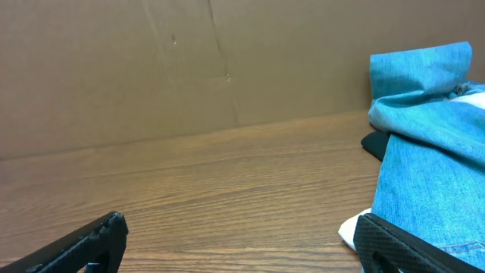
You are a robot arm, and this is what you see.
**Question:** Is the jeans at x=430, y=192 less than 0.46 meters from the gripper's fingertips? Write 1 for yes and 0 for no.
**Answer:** 1

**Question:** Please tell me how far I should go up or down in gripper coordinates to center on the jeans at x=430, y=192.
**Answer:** down: 0.113 meters

